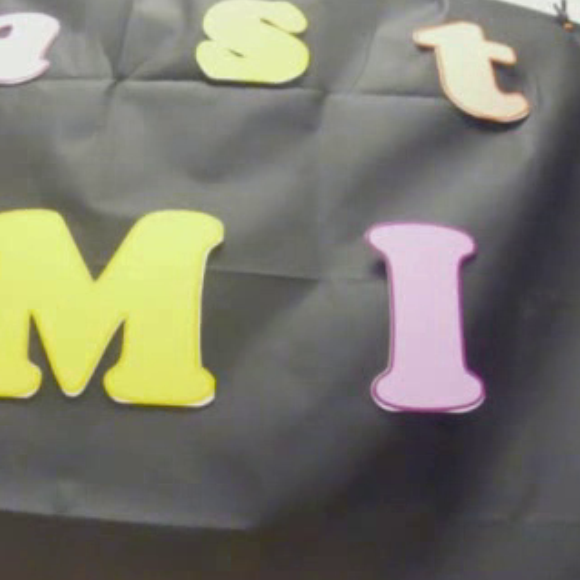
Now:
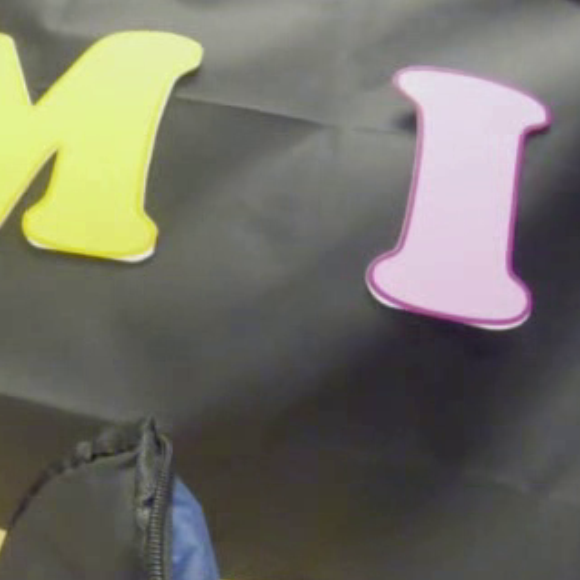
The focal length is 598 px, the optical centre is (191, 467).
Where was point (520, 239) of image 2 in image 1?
[469, 343]
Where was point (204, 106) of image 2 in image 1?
[230, 274]
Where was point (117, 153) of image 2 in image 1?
[174, 321]
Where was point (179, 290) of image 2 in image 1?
[238, 422]
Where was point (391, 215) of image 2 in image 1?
[380, 344]
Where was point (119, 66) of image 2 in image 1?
[160, 244]
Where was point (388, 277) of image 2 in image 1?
[386, 390]
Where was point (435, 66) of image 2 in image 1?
[391, 220]
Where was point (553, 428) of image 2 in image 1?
[518, 470]
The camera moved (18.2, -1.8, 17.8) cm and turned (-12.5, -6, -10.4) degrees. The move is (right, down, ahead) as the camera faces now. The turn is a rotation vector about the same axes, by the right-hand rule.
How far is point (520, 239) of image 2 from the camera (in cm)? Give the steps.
Match in image 1: (469, 343)
Lens distortion: too large to triangulate
Depth by eye: about 47.8 cm
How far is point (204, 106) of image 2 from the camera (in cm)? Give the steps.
Match in image 1: (230, 274)
Lens distortion: too large to triangulate
Depth by eye: about 50.6 cm
